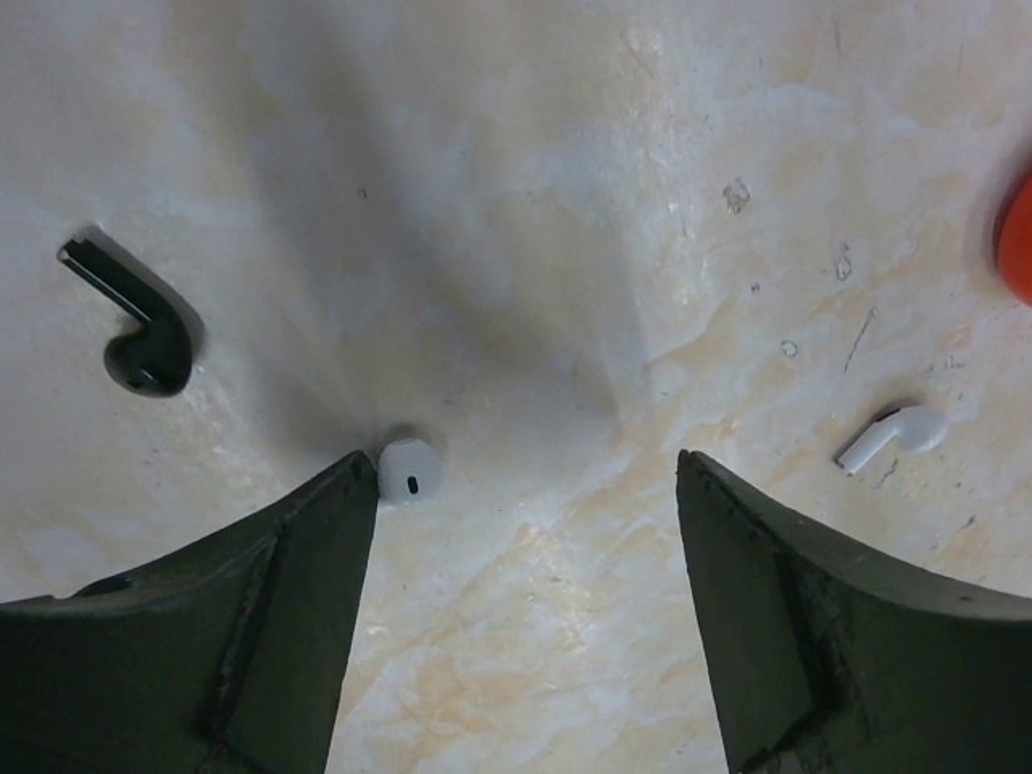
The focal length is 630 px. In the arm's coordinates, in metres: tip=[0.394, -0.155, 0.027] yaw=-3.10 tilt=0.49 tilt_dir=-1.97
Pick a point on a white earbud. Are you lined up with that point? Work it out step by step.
White earbud: pixel (919, 428)
Going straight down, the gripper lands at: (518, 443)
Offset right in the image ≈ 0.120 m
Offset up in the image ≈ -0.009 m, ignoring height (the point only appears above the landing spot because of the viewpoint)
Image right, in the arm's axes = (cos(yaw), sin(yaw)) = (cos(-3.10), sin(-3.10)) = (-0.999, -0.042)
Image up, in the arm's axes = (-sin(yaw), cos(yaw)) = (0.042, -0.999)
Move = offset right × image right + offset up × image up = 0.120 × (-0.999, -0.042) + (-0.009) × (0.042, -0.999) = (-0.120, 0.004) m
Target = tip + move = (0.394, -0.155) + (-0.120, 0.004) = (0.274, -0.151) m
Distance to move = √((-0.120)² + 0.004²) = 0.120 m
Lined up (within 0.02 m)? 0.120 ≥ 0.02, so no
